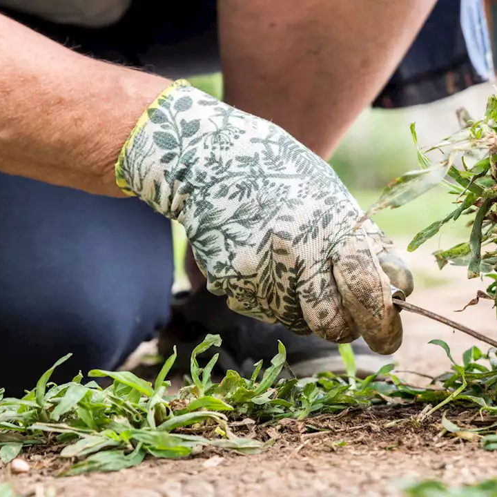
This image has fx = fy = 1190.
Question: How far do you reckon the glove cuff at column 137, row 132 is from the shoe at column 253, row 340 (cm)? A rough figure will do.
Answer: 29 cm

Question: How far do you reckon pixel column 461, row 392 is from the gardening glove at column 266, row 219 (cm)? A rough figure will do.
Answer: 14 cm

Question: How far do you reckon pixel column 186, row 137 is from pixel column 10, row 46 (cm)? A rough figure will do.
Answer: 11 cm

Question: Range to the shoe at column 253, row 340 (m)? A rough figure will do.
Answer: 0.89 m

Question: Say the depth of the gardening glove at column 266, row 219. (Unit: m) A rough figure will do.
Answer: 0.61 m

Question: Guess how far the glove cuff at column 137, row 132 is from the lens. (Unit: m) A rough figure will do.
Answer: 0.63 m

